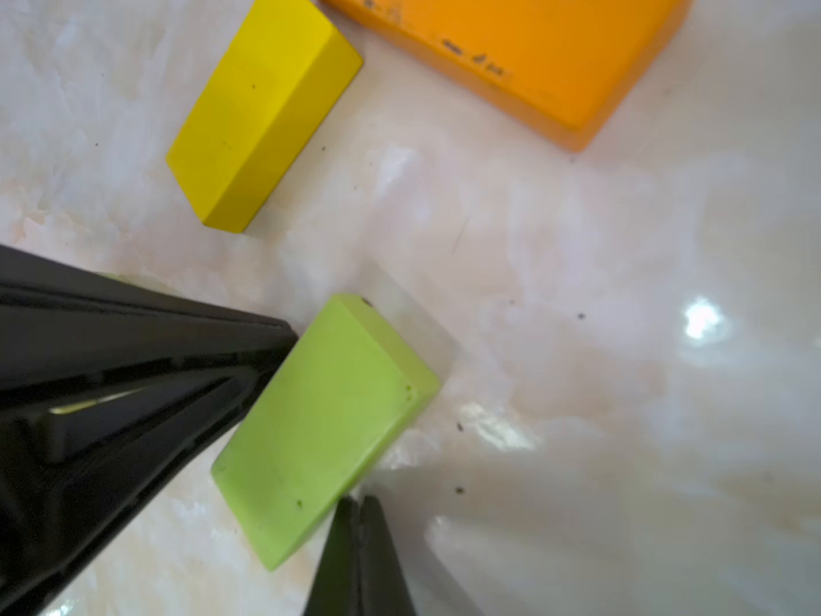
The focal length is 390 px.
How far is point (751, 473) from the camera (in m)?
0.065
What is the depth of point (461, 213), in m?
0.090
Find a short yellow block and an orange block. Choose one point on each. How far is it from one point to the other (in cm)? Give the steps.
Short yellow block: pixel (287, 68), depth ≈ 9.8 cm
Orange block: pixel (548, 41), depth ≈ 6.9 cm
Offset in the image plane ≈ 5.4 cm
Depth offset = 9.8 − 6.9 = 2.9 cm
Straight-line distance = √(offset in the image plane² + depth offset²) = √(5.4² + 2.9²) = 6.1 cm
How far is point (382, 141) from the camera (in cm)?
10.1
